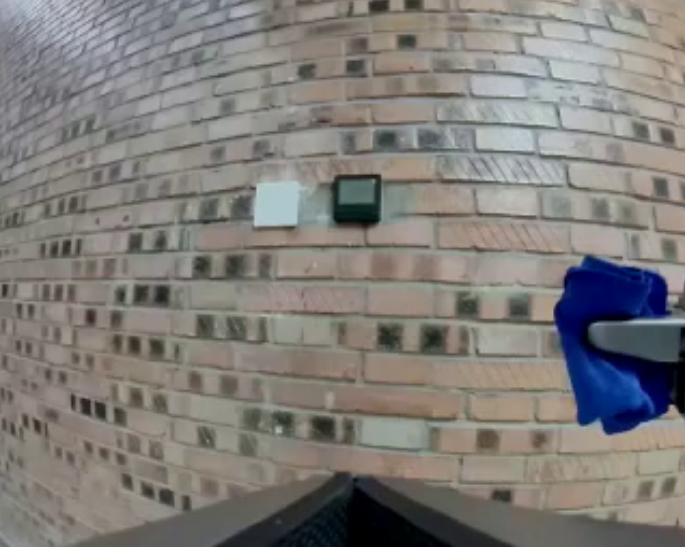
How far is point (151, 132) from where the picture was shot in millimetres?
707

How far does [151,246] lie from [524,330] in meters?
0.780

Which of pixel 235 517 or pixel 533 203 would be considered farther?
pixel 533 203

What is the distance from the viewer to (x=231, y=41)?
0.692m

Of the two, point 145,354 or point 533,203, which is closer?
point 533,203

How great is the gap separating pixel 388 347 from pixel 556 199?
413mm

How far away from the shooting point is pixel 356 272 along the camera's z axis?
58.6 cm

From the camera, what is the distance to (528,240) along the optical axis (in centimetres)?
53.6

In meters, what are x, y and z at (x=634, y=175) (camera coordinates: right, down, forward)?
(0.566, -0.209, 0.507)

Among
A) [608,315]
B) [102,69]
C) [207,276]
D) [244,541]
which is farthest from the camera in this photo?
[102,69]

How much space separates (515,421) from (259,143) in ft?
2.404

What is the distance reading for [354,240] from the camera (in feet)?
1.945

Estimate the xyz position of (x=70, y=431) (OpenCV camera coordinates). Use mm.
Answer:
(-772, 422, 685)

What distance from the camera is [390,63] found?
617mm

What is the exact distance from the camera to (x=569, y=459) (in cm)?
47.4

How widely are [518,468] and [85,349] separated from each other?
102.6 centimetres

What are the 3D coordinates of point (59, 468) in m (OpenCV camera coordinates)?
(-0.868, 0.563, 0.688)

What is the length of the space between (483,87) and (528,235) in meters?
0.308

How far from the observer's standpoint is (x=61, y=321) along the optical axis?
2.348 feet

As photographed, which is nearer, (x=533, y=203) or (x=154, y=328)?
(x=533, y=203)

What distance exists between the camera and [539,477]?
1.577ft

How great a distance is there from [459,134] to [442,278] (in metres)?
0.276

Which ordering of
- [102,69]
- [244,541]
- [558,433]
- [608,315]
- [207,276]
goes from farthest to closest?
[102,69] > [207,276] > [558,433] > [608,315] > [244,541]
